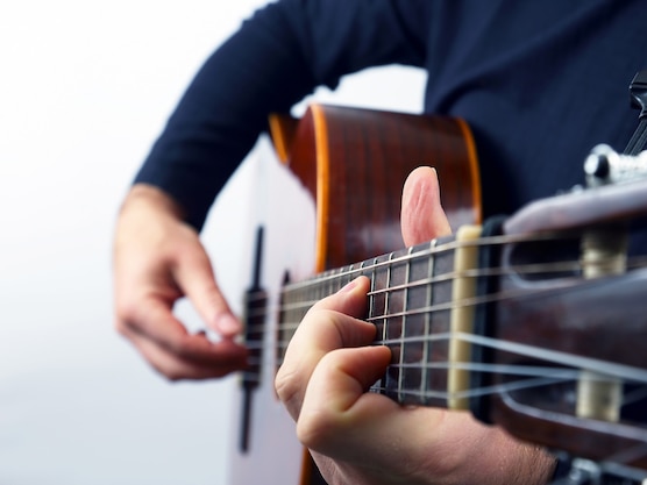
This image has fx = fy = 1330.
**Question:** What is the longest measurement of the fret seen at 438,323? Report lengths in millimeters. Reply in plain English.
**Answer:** The physical length of the fret seen at 438,323 comes to roughly 50 mm.

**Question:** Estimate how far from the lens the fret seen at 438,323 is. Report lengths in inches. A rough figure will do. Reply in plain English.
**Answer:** The fret seen at 438,323 is at a depth of 16 in.

